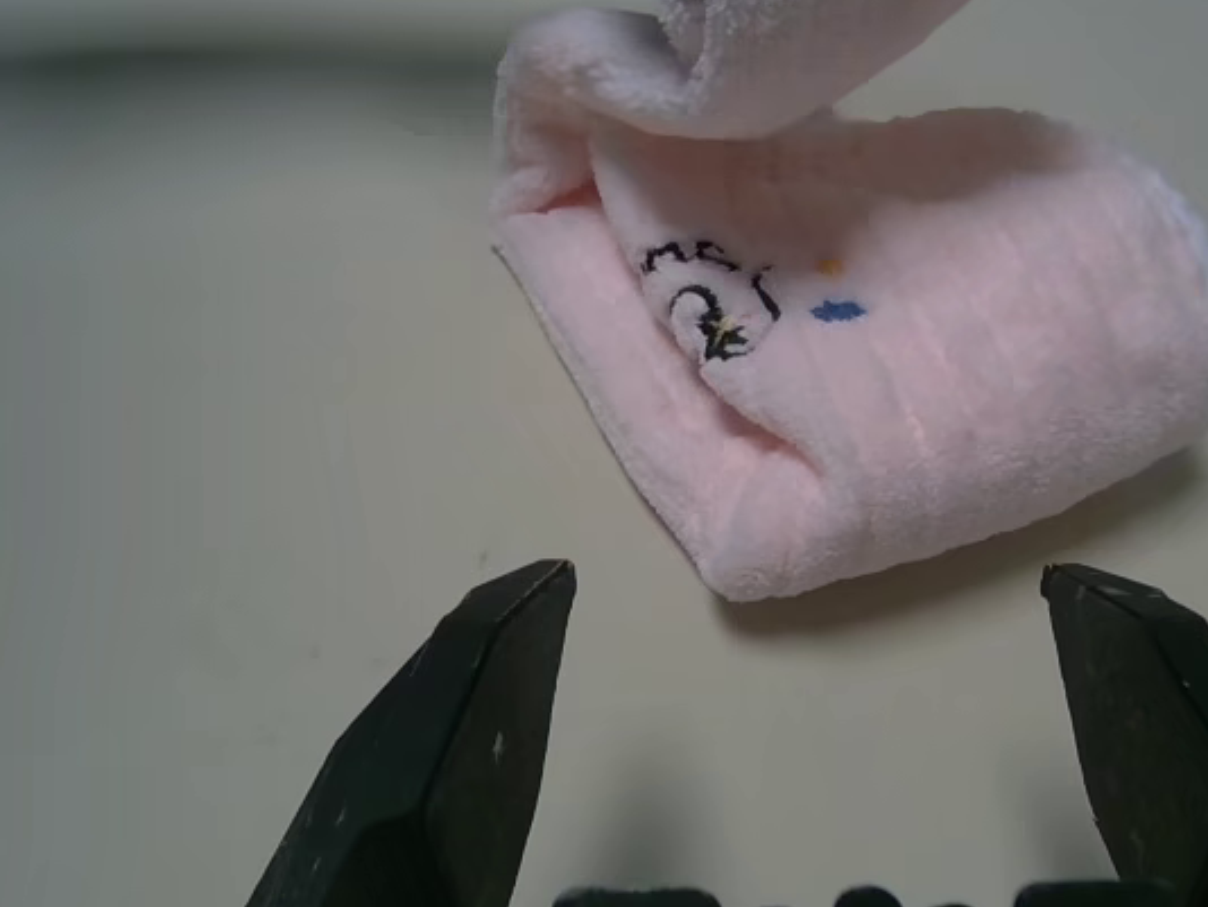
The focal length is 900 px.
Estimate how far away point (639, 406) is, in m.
0.199
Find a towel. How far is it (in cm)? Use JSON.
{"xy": [901, 372], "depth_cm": 18.9}
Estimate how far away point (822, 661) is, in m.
0.176
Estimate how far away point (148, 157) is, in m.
0.239
